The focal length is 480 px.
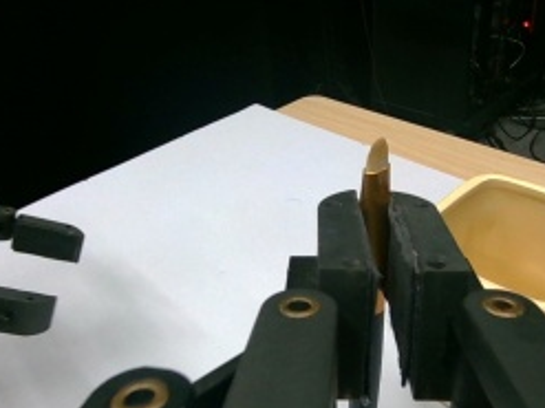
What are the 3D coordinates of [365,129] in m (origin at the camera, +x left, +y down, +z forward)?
(-0.120, -0.097, 0.608)

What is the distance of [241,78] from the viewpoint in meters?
1.515

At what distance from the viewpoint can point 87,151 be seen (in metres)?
1.247

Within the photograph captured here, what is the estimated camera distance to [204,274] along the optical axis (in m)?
0.400

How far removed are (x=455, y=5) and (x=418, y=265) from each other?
1.598 metres

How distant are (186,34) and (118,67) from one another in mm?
215

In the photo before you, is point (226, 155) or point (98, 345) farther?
point (226, 155)

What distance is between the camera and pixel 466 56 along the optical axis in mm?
1510

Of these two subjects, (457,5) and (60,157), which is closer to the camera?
(60,157)

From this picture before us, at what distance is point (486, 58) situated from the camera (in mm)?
1715

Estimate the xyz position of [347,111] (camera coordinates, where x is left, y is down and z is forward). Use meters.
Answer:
(-0.106, -0.130, 0.665)

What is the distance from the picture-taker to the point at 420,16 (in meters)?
1.509

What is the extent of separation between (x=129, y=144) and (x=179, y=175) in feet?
2.731

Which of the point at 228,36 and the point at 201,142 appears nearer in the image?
the point at 201,142

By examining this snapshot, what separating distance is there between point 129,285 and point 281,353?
0.367 meters

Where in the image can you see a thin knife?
[371,190]

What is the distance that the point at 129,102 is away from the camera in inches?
50.57

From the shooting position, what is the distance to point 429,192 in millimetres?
439
